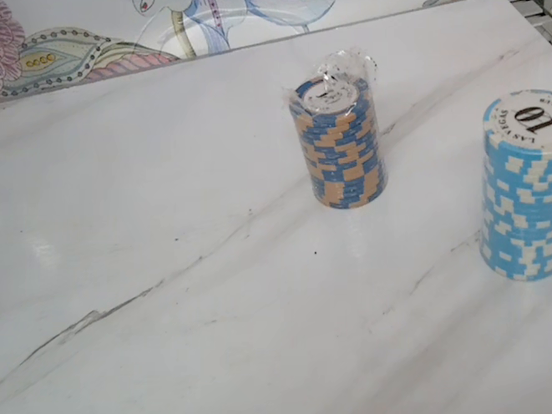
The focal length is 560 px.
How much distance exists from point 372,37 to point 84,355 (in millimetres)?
270

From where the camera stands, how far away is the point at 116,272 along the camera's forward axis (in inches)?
11.68

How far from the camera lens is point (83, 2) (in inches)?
18.61

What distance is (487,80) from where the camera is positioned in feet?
1.10

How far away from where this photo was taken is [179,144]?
0.36m

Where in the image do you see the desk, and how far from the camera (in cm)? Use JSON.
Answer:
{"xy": [334, 402], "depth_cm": 21.3}

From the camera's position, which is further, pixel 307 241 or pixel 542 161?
pixel 307 241

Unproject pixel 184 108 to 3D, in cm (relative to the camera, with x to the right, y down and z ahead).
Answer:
(-5.4, -6.1, 39.5)

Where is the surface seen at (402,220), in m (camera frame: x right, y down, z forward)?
(0.063, 0.006, 0.269)

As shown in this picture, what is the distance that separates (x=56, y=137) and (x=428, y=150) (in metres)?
0.24

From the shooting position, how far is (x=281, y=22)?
48.1 centimetres

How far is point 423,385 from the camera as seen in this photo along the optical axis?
0.21m

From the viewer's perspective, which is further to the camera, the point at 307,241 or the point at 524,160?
the point at 307,241

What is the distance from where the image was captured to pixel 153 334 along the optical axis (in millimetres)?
263

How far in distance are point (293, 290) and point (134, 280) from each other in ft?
0.26

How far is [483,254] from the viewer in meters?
0.24

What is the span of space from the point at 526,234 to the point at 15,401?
21.1 cm

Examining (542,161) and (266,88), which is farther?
(266,88)
